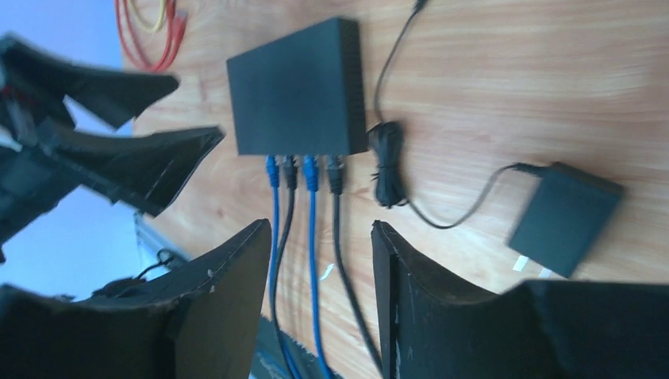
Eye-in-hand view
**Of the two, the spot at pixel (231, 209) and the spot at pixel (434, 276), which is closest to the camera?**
The spot at pixel (434, 276).

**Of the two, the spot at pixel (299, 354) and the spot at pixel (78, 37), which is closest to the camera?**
The spot at pixel (299, 354).

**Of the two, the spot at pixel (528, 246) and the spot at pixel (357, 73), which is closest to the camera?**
The spot at pixel (528, 246).

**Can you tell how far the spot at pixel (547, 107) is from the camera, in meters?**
0.183 m.

